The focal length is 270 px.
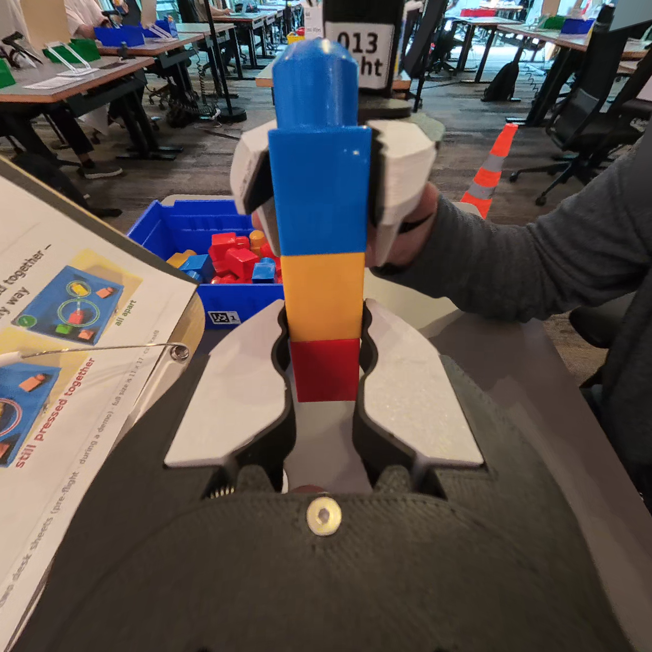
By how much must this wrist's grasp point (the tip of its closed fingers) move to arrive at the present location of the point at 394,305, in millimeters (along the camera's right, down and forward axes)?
(113, -24, 307)

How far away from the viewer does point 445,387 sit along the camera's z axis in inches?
3.15

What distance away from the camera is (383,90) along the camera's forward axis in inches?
7.04

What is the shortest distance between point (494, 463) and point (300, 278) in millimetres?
79

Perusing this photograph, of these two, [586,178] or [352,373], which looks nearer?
[352,373]

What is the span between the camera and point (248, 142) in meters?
0.106

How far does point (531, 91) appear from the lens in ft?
13.807

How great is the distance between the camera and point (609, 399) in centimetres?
33.6

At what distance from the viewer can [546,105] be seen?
314.8 cm

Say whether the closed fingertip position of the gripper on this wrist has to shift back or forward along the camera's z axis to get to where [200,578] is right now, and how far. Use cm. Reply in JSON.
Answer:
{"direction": "back", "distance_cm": 10.1}

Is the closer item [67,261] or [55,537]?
[55,537]

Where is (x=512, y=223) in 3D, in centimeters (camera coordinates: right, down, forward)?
(134.0, -73.8, 196.4)

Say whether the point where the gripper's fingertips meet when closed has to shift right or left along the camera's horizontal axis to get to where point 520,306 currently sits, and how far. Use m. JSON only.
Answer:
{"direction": "right", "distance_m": 0.265}

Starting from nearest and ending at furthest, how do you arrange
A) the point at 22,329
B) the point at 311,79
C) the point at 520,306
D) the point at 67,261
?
the point at 311,79 → the point at 22,329 → the point at 67,261 → the point at 520,306

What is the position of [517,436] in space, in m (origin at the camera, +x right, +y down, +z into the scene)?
(0.047, 0.027, 0.067)

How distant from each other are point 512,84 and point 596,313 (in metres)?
5.297

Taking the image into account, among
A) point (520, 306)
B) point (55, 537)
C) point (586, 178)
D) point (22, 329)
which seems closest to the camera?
point (55, 537)

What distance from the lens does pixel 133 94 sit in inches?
93.33

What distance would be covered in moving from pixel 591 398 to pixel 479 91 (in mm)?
5894

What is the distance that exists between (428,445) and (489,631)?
0.100 feet

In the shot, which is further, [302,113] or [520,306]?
[520,306]

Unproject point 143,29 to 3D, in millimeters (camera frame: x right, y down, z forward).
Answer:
(-1592, -2591, 2386)

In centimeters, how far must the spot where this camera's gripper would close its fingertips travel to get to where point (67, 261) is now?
16.4

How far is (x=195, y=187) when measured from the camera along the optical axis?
2.300 m

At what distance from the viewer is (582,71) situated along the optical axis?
6.106ft

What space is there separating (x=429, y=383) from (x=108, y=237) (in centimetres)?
22.9

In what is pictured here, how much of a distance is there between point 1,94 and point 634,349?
2.574 meters
